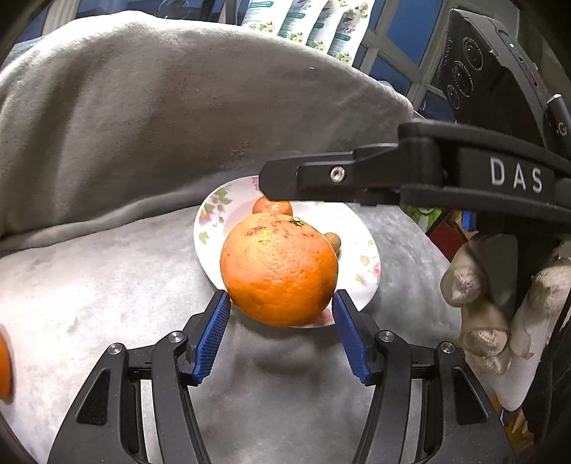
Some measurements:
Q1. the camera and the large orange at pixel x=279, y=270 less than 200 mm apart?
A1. Yep

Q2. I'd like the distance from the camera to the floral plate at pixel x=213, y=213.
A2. About 192 mm from the camera.

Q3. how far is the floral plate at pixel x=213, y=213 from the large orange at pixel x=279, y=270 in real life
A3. They're about 118 mm apart.

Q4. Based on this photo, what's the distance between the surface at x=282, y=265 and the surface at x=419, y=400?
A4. Roughly 185 mm in a straight line.

